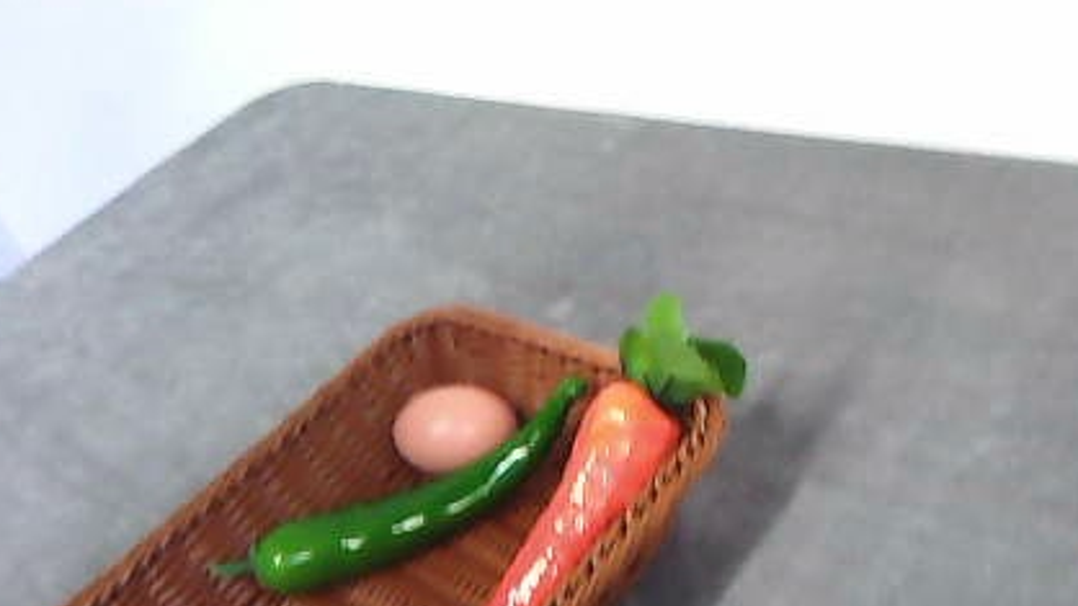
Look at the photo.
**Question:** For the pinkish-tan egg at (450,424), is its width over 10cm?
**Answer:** No.

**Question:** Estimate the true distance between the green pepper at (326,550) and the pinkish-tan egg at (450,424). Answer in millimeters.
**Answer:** Roughly 78mm in a straight line.

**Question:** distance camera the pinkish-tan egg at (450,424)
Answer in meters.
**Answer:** Depth: 0.524m.

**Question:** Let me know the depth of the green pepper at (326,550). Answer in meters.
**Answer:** It's roughly 0.491m from the lens.

